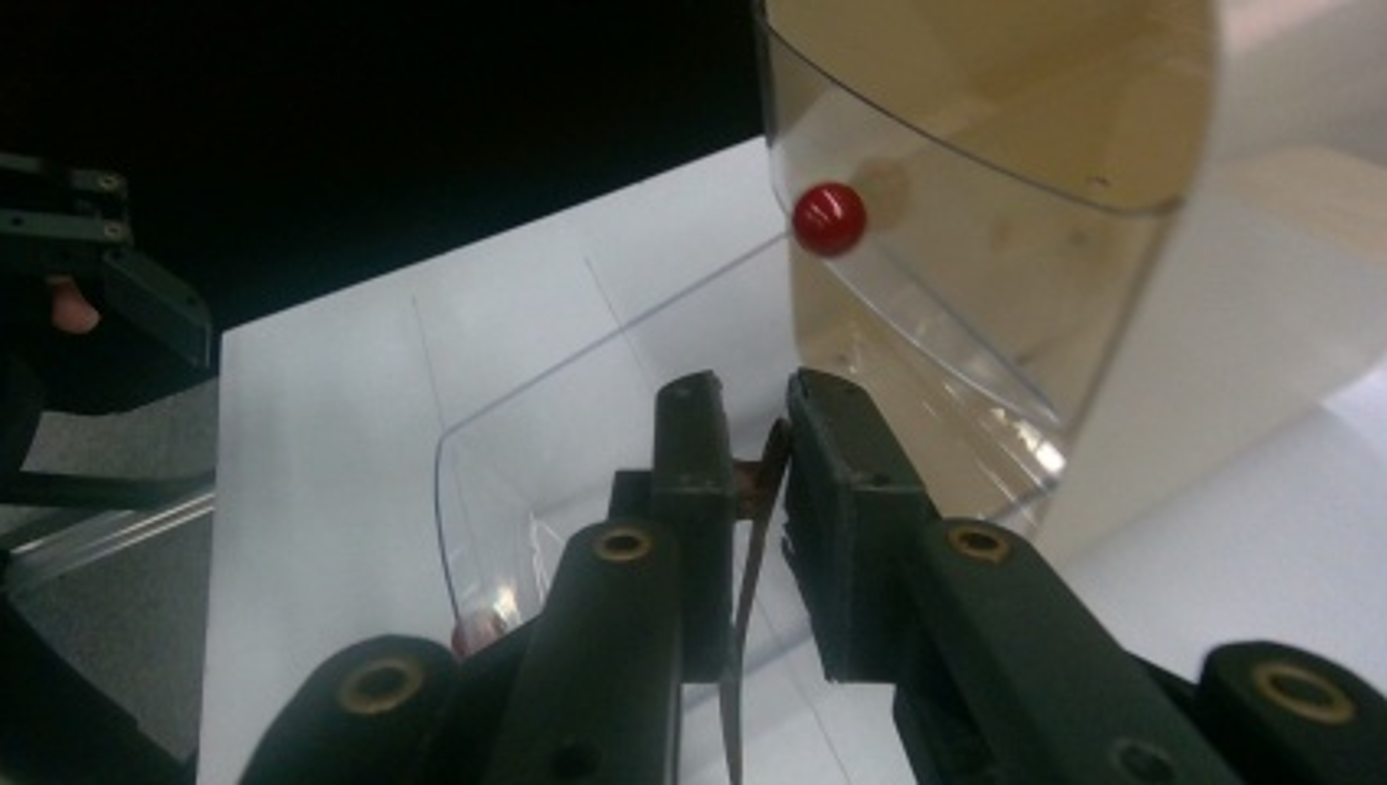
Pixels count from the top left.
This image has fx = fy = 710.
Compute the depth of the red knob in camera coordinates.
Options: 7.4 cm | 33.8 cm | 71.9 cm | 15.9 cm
15.9 cm
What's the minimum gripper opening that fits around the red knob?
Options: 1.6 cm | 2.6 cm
1.6 cm
